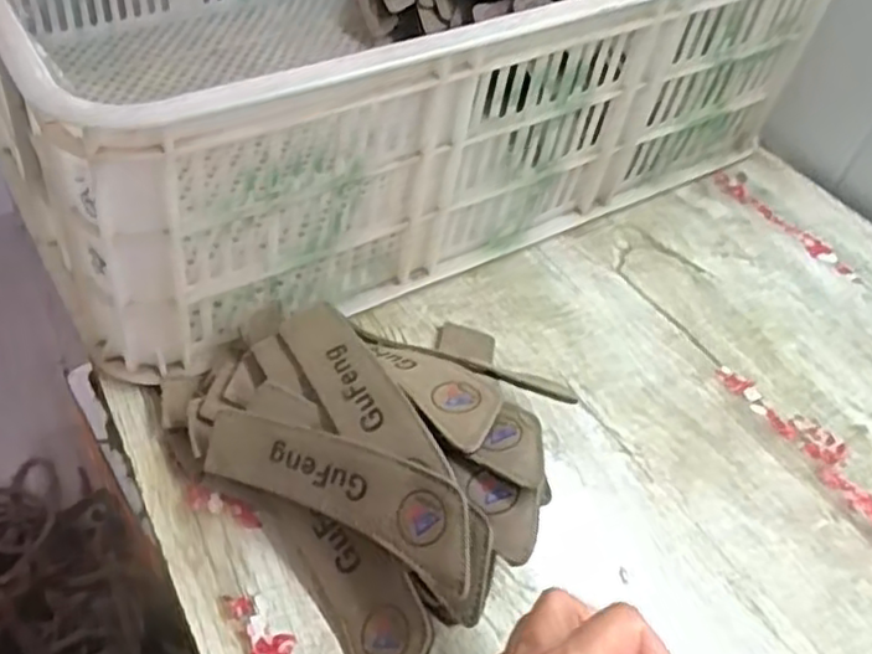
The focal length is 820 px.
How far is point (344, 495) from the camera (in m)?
0.41
